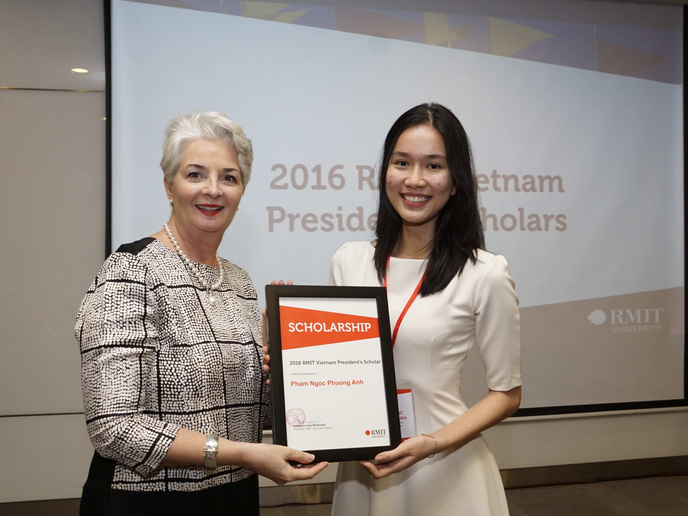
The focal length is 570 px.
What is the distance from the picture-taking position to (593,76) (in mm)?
4177

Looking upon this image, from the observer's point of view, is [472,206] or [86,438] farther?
[86,438]

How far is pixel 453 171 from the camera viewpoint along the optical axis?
171 cm

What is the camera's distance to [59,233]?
140 inches

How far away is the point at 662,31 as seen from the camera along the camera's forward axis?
4.28 meters

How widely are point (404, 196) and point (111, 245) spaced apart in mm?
2391

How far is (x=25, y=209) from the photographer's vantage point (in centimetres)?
354

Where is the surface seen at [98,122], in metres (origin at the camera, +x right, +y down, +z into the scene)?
(-1.54, -0.85, 3.59)

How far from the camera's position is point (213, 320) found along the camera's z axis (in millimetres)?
1526

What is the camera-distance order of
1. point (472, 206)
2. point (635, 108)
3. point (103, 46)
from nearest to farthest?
point (472, 206) → point (103, 46) → point (635, 108)

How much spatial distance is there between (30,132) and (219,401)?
2869mm

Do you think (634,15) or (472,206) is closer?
(472,206)

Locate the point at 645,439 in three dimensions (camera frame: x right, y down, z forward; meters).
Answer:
(2.26, 1.36, 4.31)

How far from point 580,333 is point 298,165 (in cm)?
235

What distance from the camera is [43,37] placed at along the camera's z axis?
355 centimetres

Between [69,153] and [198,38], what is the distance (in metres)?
1.08

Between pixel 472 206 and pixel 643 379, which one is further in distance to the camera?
pixel 643 379

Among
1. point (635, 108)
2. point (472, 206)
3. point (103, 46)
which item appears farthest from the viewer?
point (635, 108)

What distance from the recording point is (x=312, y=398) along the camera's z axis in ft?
4.74

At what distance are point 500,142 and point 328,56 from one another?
1333 millimetres

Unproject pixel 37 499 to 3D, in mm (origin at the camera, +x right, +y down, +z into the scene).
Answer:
(-1927, 1518, 3590)

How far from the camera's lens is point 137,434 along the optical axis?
1322 mm

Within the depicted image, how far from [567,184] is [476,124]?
0.81 m
